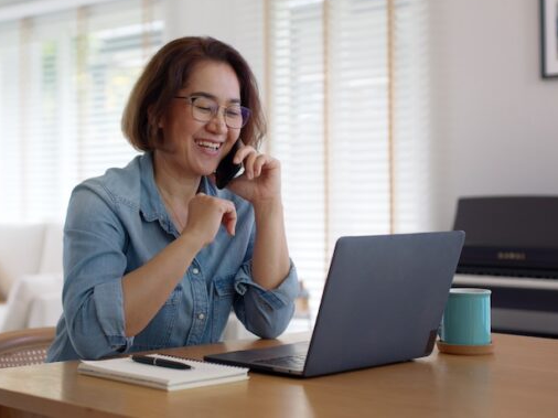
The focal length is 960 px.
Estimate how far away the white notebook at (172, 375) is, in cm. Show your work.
Edges: (77, 368), (247, 377)
Real size across the view ~ 22.4 cm
Size in the image = sqrt((247 - 77)**2 + (377 - 368)**2) = 170 px
Distance = focal length * real size / size in the image = 960 * 22.4 / 170 = 126.5 cm
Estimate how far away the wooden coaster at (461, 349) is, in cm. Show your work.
Edges: (437, 347), (492, 350)
Real size across the view ~ 9.0 cm
Size in the image = sqrt((492 - 437)**2 + (350 - 347)**2) = 55 px
Distance = focal length * real size / size in the image = 960 * 9.0 / 55 = 157.1 cm
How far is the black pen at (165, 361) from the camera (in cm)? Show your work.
Edges: (131, 357), (192, 368)
Real size across the view ~ 8.5 cm
Size in the image = sqrt((192 - 131)**2 + (368 - 357)**2) = 62 px
Distance = focal length * real size / size in the image = 960 * 8.5 / 62 = 131.6 cm
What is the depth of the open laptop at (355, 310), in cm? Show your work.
Edges: (206, 356), (436, 341)
Real size across the view ~ 33.0 cm
Size in the image = sqrt((436 - 206)**2 + (356 - 341)**2) = 230 px
Distance = focal length * real size / size in the image = 960 * 33.0 / 230 = 137.7 cm
